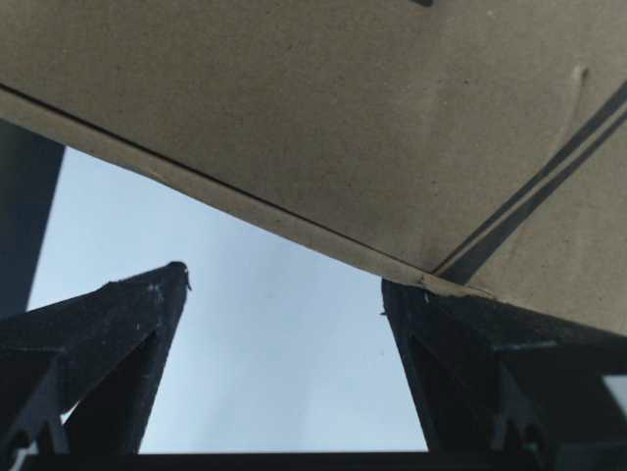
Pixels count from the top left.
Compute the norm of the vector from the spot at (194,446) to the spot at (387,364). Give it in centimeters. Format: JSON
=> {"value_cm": 8.4}
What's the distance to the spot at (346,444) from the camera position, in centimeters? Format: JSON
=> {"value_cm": 23.9}
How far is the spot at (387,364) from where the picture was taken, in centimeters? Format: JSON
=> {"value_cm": 23.4}
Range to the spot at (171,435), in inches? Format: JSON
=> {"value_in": 9.8}
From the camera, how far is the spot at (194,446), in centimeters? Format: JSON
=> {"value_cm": 24.8}
